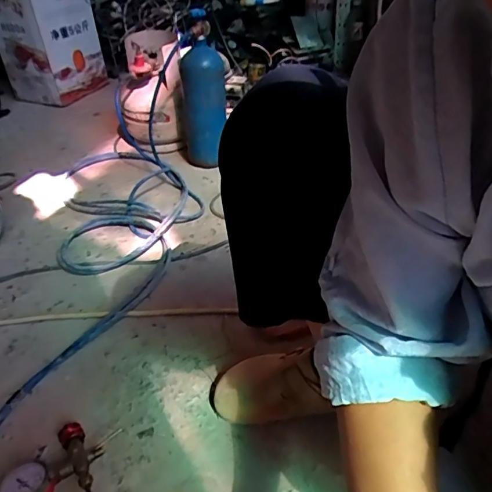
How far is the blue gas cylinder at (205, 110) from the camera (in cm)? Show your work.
Endpoints: (200, 39), (207, 168)
True size ≈ 32.6 cm
Apparent size = √((207 - 200)² + (168 - 39)²) = 129 px
Focal length ≈ 450 px
Distance from the camera = focal length · true size / apparent size = 450 · 32.6 / 129 = 113.7 cm
